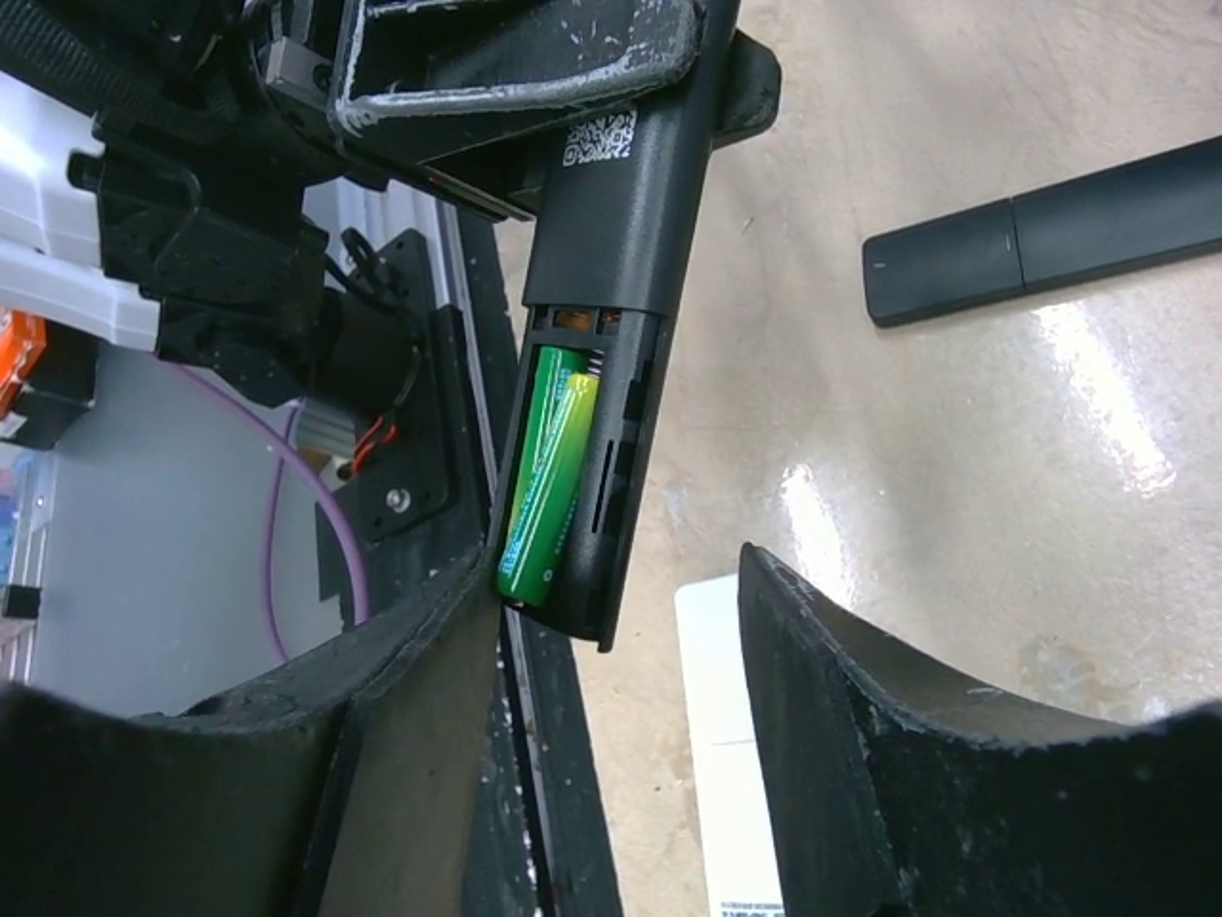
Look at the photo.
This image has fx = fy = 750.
The estimated length of the green battery at pixel (541, 530) is 4.3 cm.
Along the camera's viewing axis, the QR label at pixel (604, 138) is 13.7 cm out.
